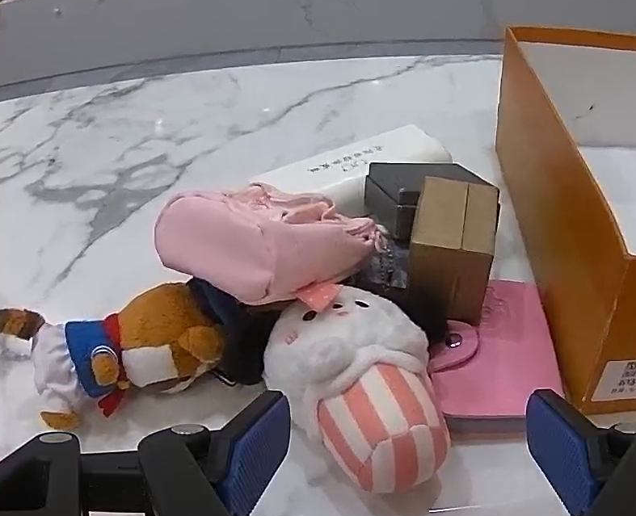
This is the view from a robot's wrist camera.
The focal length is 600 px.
Which object, the point at (307,98) or the point at (245,330), has more distance to the camera? Format: JSON Answer: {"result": "point at (307,98)"}
Which object, the point at (92,389) or the point at (309,33), has more distance to the camera? Format: JSON Answer: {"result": "point at (309,33)"}
Which object, the point at (155,382) or the point at (535,63), has more distance to the camera? Format: JSON Answer: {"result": "point at (535,63)"}
For this image, determine the depth of the point at (62,446). Report lengths in inches. Format: JSON Answer: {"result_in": 3.6}
